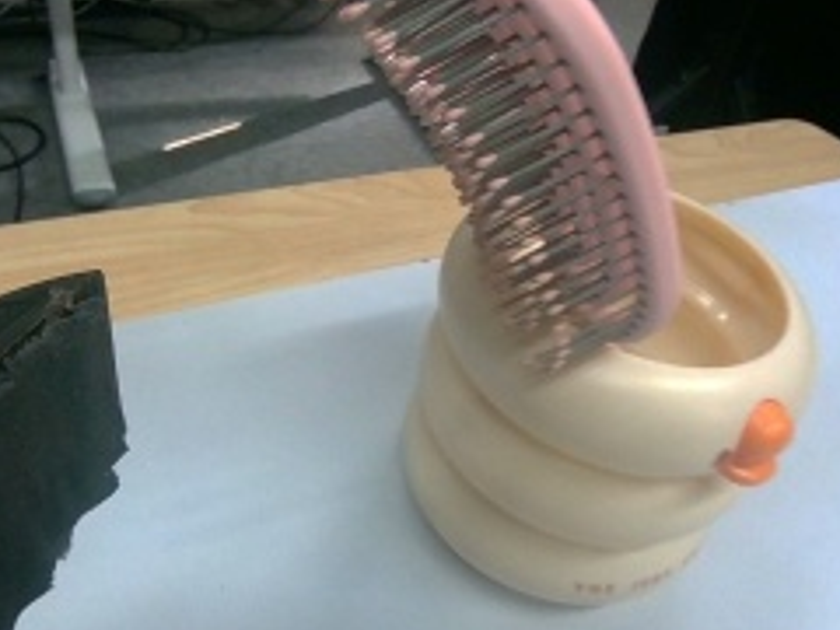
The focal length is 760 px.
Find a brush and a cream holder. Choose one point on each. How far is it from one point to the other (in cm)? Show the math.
Brush: at (498, 57), depth ≈ 10.9 cm
Cream holder: at (575, 467), depth ≈ 19.0 cm
Difference in the image plane ≈ 8.4 cm
Depth difference = 19.0 - 10.9 = 8.1 cm
Straight-line distance = √(difference in the image plane² + depth difference²) = √(8.4² + 8.1²) = 11.7 cm
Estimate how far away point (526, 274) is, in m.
0.150
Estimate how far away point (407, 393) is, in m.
0.284
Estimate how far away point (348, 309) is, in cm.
31.4
